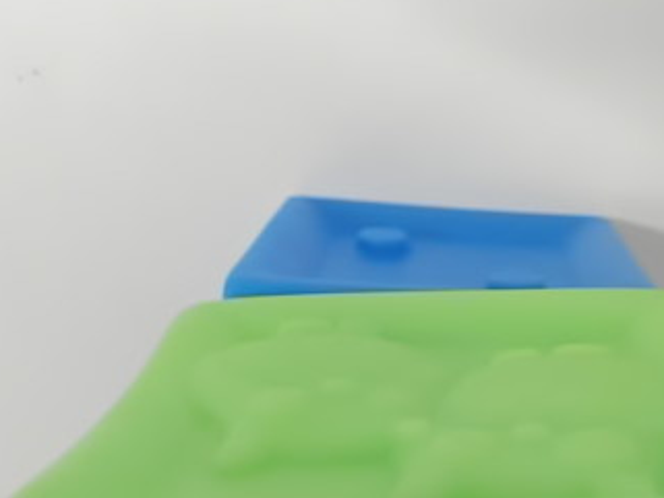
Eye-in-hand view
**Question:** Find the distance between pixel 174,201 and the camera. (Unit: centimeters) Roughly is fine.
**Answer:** 18

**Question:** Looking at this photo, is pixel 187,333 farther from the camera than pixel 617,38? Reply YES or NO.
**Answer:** NO.

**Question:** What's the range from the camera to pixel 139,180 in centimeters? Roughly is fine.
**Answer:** 18

